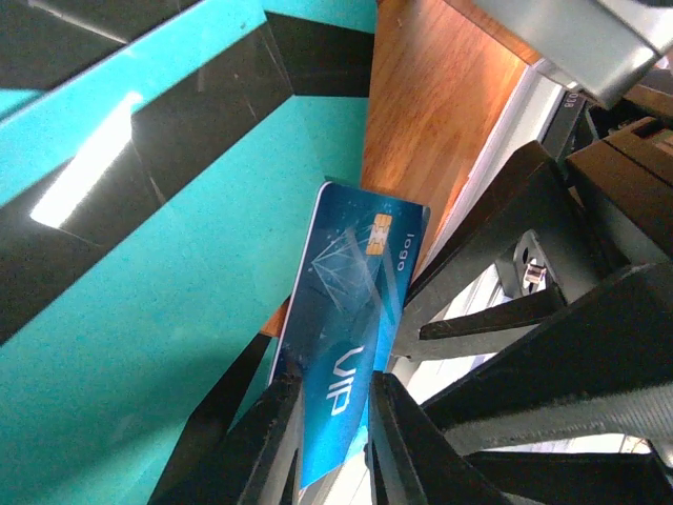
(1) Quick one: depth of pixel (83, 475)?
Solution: The depth is 6.5 cm.
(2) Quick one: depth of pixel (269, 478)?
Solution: The depth is 6.5 cm.
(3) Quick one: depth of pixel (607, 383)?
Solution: The depth is 6.6 cm.
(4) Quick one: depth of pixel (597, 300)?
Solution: The depth is 7.0 cm.
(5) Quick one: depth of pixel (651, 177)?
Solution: The depth is 8.2 cm.
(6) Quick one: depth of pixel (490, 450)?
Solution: The depth is 10.2 cm.
